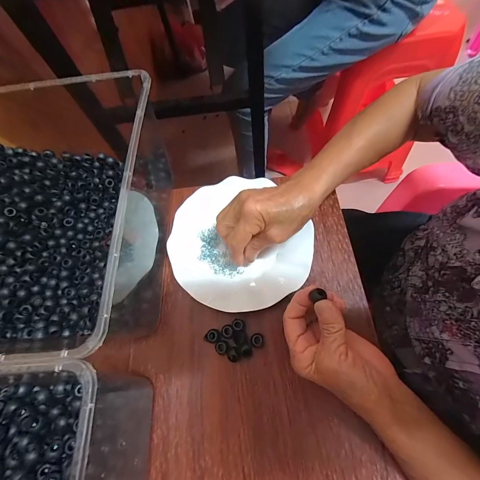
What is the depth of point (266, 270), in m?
0.303
